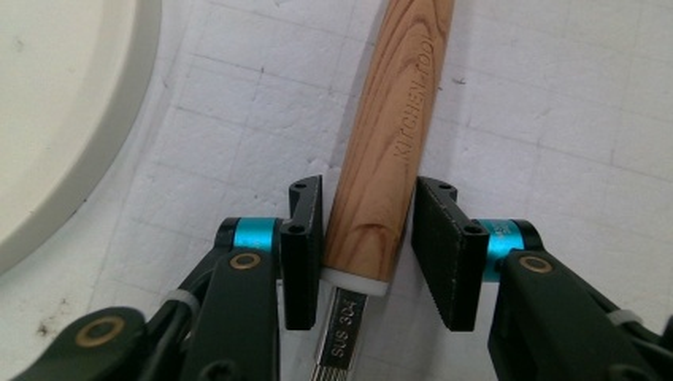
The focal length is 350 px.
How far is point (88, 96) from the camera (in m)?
0.10
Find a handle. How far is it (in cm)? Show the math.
Position in the image: (375, 188)
Endpoints: (355, 128), (423, 144)
Size in pixels = √((423 − 355)² + (144 − 128)²) = 70 px
Real size ≈ 1.9 cm
Distance from the camera = focal length × real size / size in pixels = 350 × 1.9 / 70 = 9.5 cm
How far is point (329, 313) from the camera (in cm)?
8.3
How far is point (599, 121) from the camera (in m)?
0.11
